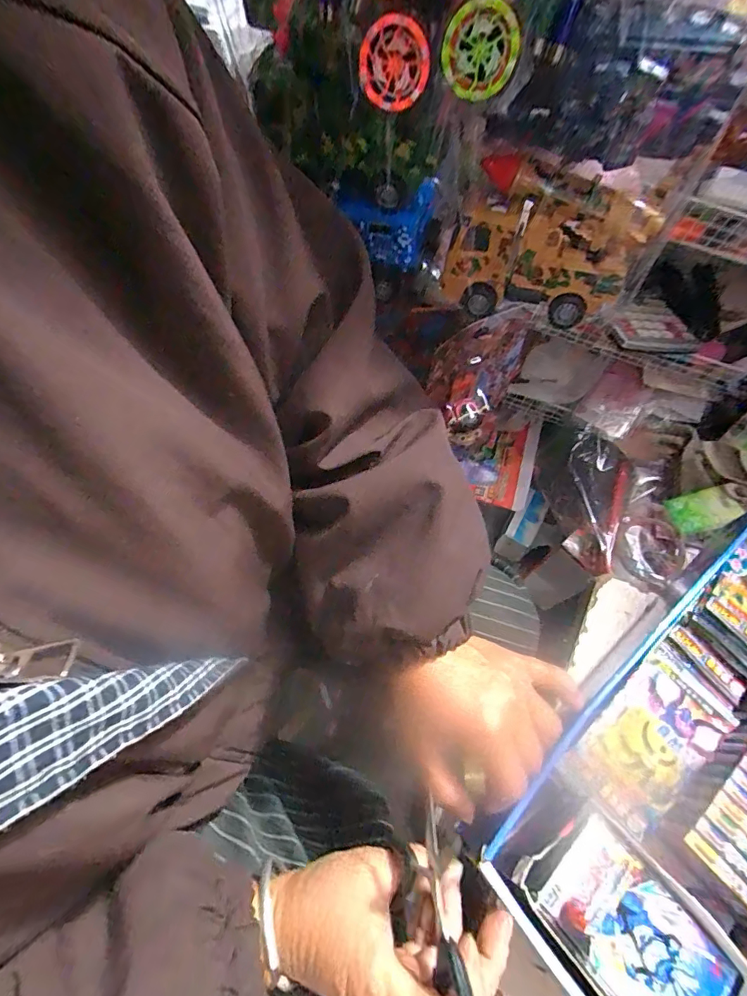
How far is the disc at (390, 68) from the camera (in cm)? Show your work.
Edge pixels: (394, 11), (394, 113)
Actual span ~ 6.1 cm
Span in the image = 113 - 11 = 102 px
Focal length ~ 470 px
Depth = focal length * actual span / span in the image = 470 * 6.1 / 102 = 28.1 cm
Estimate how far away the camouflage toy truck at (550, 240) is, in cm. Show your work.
Edge pixels: (457, 225), (627, 273)
Actual span ~ 14.7 cm
Span in the image = sqrt((627 - 457)**2 + (273 - 225)**2) = 177 px
Depth = focal length * actual span / span in the image = 470 * 14.7 / 177 = 39.0 cm
